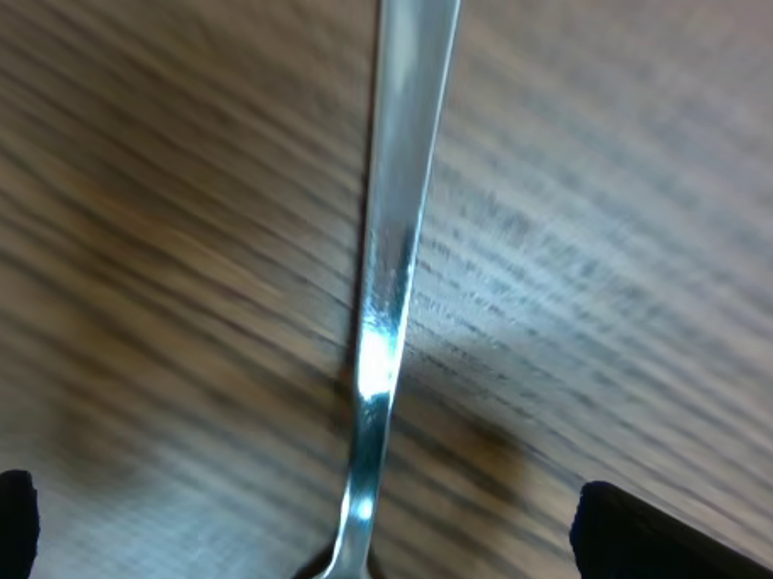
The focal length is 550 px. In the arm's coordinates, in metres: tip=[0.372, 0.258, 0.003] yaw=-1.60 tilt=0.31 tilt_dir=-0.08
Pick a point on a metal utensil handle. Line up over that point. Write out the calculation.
Metal utensil handle: pixel (414, 88)
Where the gripper would land: (302, 463)
Error right in the image ≈ 0.019 m
Error up in the image ≈ 0.073 m
Image right, in the arm's axes = (cos(yaw), sin(yaw)) = (cos(-1.60), sin(-1.60)) = (-0.029, -1.000)
Image up, in the arm's axes = (-sin(yaw), cos(yaw)) = (1.000, -0.029)
Move = error right * image right + error up * image up = 0.019 * (-0.029, -1.000) + 0.073 * (1.000, -0.029) = (0.072, -0.021) m
New position = tip + move = (0.372, 0.258) + (0.072, -0.021) = (0.444, 0.237) m
Distance to move = sqrt(0.072^2 + (-0.021)^2) = 0.075 m
Lined up before the move (within 0.02 m)? 0.075 >= 0.02, so no
